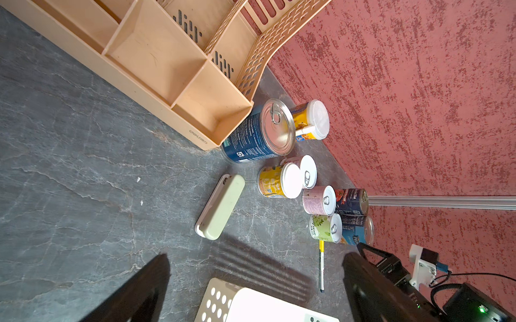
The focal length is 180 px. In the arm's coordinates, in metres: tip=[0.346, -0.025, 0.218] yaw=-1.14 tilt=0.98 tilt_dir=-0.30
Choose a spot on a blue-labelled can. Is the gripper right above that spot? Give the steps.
Blue-labelled can: pixel (262, 138)
Spot straight below the gripper: (145, 224)
Offset right in the image ~ 0.112 m
Offset up in the image ~ 0.112 m
Image right, in the arm's axes = (cos(yaw), sin(yaw)) = (cos(-1.14), sin(-1.14)) = (0.418, -0.909)
Image up, in the arm's axes = (-sin(yaw), cos(yaw)) = (0.909, 0.418)
Move = offset right * image right + offset up * image up = 0.112 * (0.418, -0.909) + 0.112 * (0.909, 0.418) = (0.149, -0.055) m
New position = tip + move = (0.346, -0.025) + (0.149, -0.055) = (0.495, -0.080) m
Distance to move = sqrt(0.149**2 + (-0.055)**2) = 0.159 m
Lined up (within 0.02 m)? 0.159 >= 0.02, so no
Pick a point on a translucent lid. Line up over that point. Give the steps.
Translucent lid: pixel (278, 128)
Spot straight below the gripper: (145, 224)
Offset right in the image ~ 0.149 m
Offset up in the image ~ 0.135 m
Image right, in the arm's axes = (cos(yaw), sin(yaw)) = (cos(-1.14), sin(-1.14)) = (0.418, -0.909)
Image up, in the arm's axes = (-sin(yaw), cos(yaw)) = (0.909, 0.418)
Move = offset right * image right + offset up * image up = 0.149 * (0.418, -0.909) + 0.135 * (0.909, 0.418) = (0.185, -0.079) m
New position = tip + move = (0.346, -0.025) + (0.185, -0.079) = (0.531, -0.104) m
Distance to move = sqrt(0.185**2 + (-0.079)**2) = 0.201 m
Lined up before moving (within 0.02 m)? 0.201 >= 0.02, so no
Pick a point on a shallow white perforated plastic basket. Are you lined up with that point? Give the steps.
Shallow white perforated plastic basket: pixel (232, 303)
Spot straight below the gripper: (145, 224)
Offset right in the image ~ 0.083 m
Offset up in the image ~ -0.088 m
Image right, in the arm's axes = (cos(yaw), sin(yaw)) = (cos(-1.14), sin(-1.14)) = (0.418, -0.909)
Image up, in the arm's axes = (-sin(yaw), cos(yaw)) = (0.909, 0.418)
Move = offset right * image right + offset up * image up = 0.083 * (0.418, -0.909) + (-0.088) * (0.909, 0.418) = (-0.045, -0.112) m
New position = tip + move = (0.346, -0.025) + (-0.045, -0.112) = (0.301, -0.137) m
Distance to move = sqrt((-0.045)**2 + (-0.112)**2) = 0.121 m
Lined up (within 0.02 m)? 0.121 >= 0.02, so no
